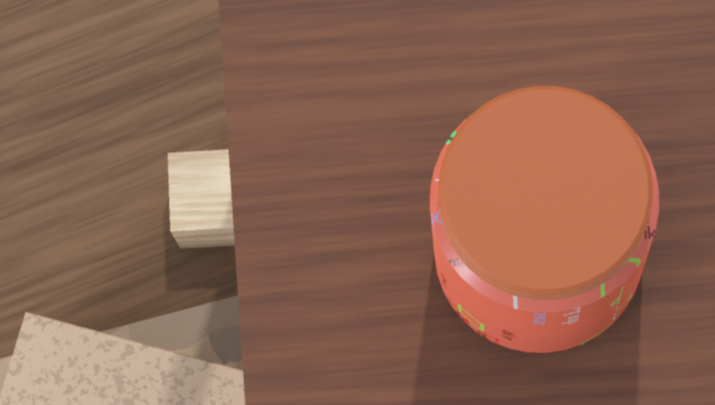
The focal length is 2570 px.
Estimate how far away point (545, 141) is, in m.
0.99
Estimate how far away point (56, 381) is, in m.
1.47
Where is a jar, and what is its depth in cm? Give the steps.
Position in the image: (542, 218)
Endpoints: (431, 219), (657, 219)
Size in pixels = 657 - 431 = 226 px
Real size ≈ 8.8 cm
Depth = focal length × real size / size in pixels = 2570 × 8.8 / 226 = 100.1 cm
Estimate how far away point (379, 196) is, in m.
1.11
